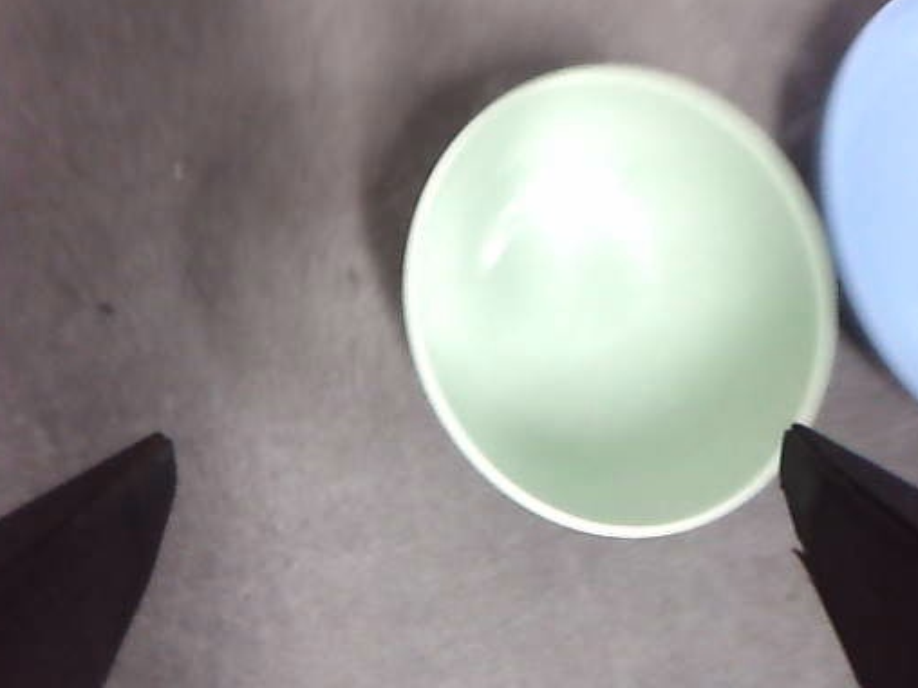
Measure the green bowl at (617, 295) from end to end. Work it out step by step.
Real size: about 13.6 cm
Opposite edges: (513, 89), (726, 514)
Apparent size = sqrt((726 - 513)^2 + (514 - 89)^2) = 475 px
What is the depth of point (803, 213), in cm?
26.8
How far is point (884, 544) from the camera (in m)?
0.094
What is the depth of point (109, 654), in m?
0.105
